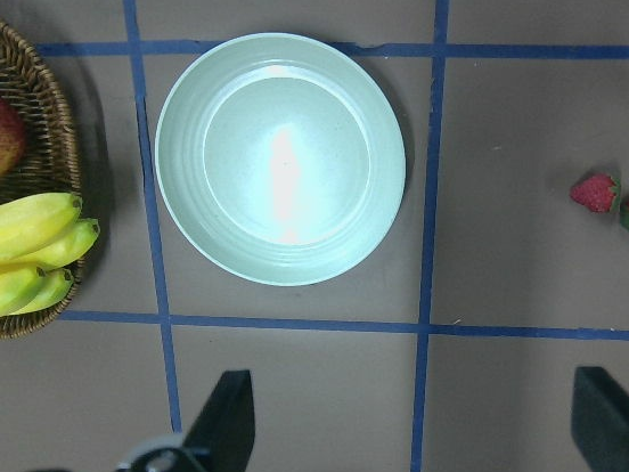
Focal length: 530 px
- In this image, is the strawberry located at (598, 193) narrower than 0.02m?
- no
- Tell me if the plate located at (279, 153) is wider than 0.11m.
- yes
